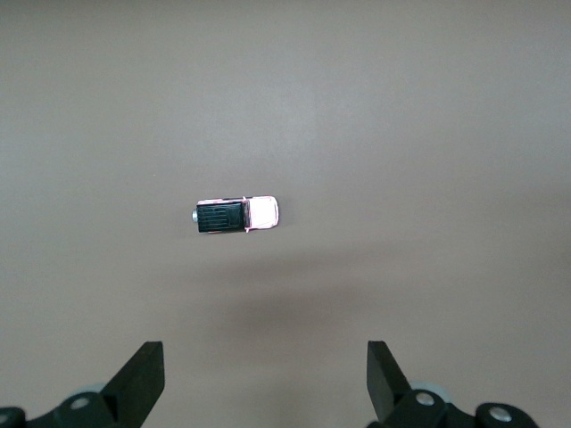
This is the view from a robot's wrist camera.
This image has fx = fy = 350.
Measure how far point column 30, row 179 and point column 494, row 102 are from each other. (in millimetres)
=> 746
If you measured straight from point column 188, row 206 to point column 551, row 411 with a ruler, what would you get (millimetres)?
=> 717
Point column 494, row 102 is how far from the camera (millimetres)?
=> 538
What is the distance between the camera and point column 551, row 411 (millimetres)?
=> 601
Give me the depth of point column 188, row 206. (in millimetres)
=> 557
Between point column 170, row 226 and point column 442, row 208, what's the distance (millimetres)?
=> 443
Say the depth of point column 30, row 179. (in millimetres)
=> 548
